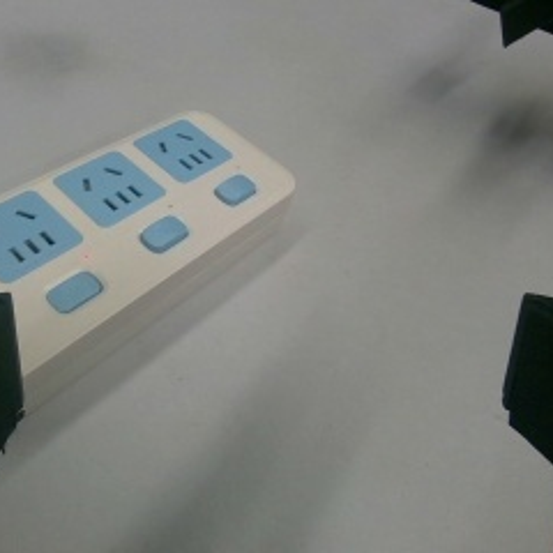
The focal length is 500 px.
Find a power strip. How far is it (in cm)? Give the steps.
Position in the image: (107, 238)
Endpoints: (39, 178), (145, 323)
Apparent size = √((145 - 39)² + (323 - 178)²) = 180 px
True size ≈ 7.3 cm
Depth = focal length · true size / apparent size = 500 · 7.3 / 180 = 20.3 cm
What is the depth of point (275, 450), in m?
0.181
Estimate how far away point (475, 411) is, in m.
0.205
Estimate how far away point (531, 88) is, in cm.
39.1
